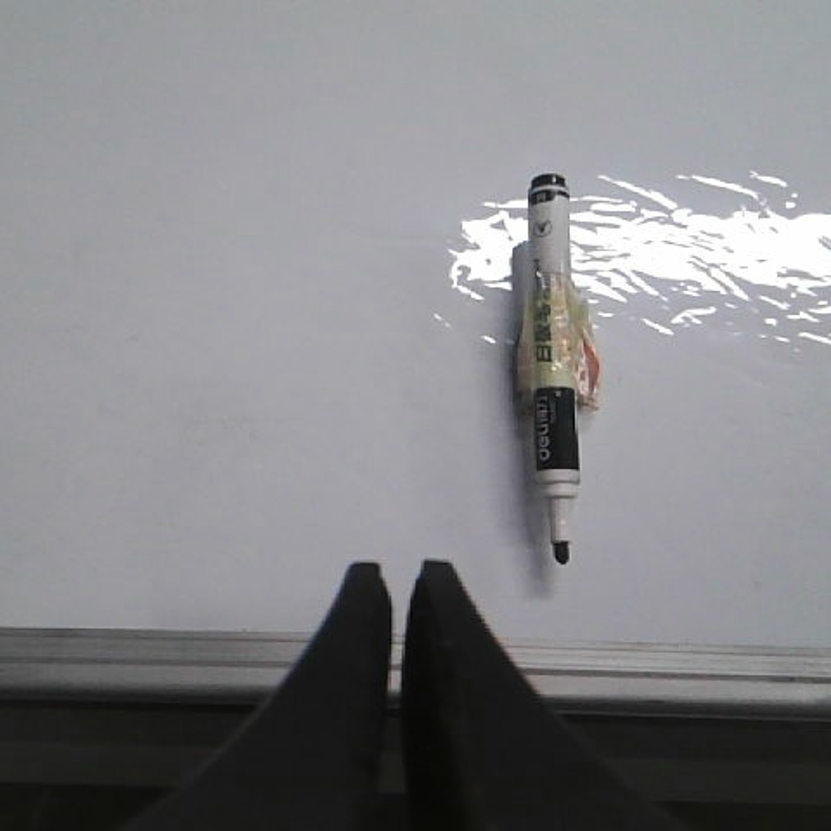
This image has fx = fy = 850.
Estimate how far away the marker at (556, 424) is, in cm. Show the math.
Physical span ≈ 13.5 cm
Edge pixels: (551, 173), (560, 561)
Span in the image = √((560 − 551)² + (561 − 173)²) = 388 px
Distance from the camera = focal length × physical span ÷ span in the image = 850 × 13.5 ÷ 388 = 29.6 cm
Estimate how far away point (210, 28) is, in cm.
36.0
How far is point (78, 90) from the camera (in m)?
0.348
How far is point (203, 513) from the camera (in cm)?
29.3
